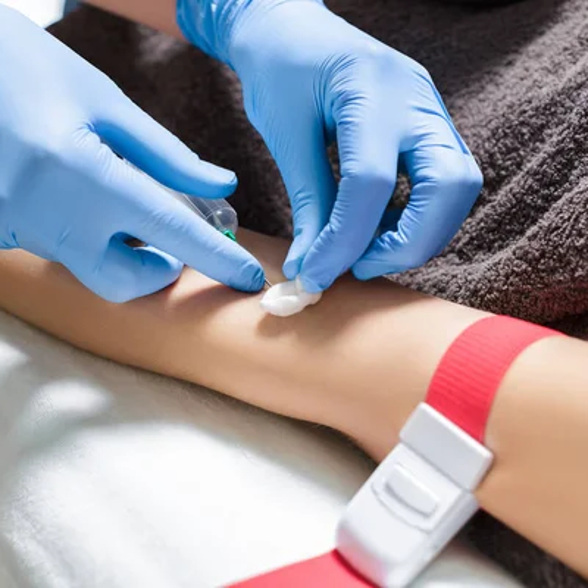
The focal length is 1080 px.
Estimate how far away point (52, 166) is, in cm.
44.0
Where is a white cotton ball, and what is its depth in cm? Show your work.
Position in the image: (287, 299)
Endpoints: (260, 303), (321, 294)
Size in pixels = √((321 − 260)² + (303 − 294)²) = 62 px
True size ≈ 2.4 cm
Depth = focal length × true size / size in pixels = 1080 × 2.4 / 62 = 41.8 cm
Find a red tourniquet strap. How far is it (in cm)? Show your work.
Position in the image: (479, 369)
Endpoints: (446, 416), (516, 319)
Size in pixels = √((516 − 446)² + (416 − 319)²) = 120 px
True size ≈ 4.2 cm
Depth = focal length × true size / size in pixels = 1080 × 4.2 / 120 = 37.8 cm
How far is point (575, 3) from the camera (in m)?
0.524
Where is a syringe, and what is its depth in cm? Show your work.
Position in the image: (208, 210)
Endpoints: (125, 159), (269, 282)
Size in pixels = √((269 − 125)² + (282 − 159)²) = 189 px
True size ≈ 8.6 cm
Depth = focal length × true size / size in pixels = 1080 × 8.6 / 189 = 49.1 cm
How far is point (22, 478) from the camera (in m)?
0.431
